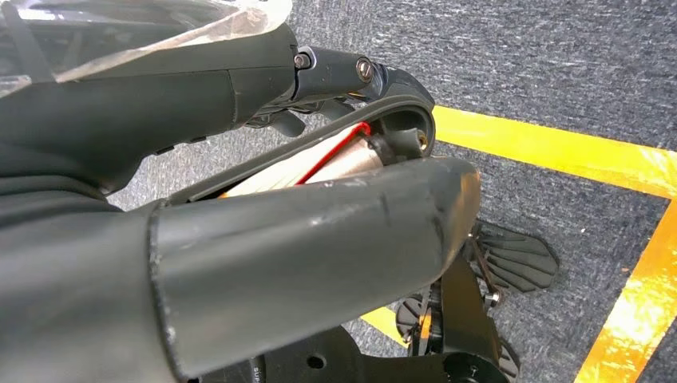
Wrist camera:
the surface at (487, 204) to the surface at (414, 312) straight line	28.3 centimeters.
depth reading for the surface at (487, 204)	62.1 centimeters.
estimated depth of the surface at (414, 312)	73.5 centimeters.
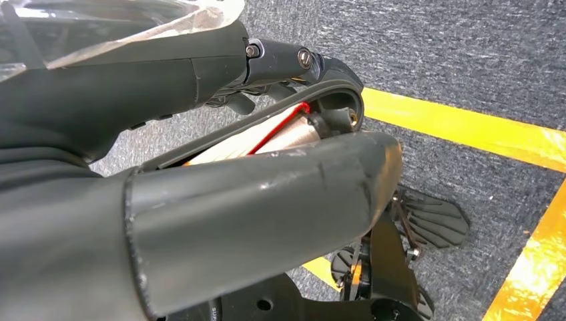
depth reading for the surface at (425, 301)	63.2 centimeters.
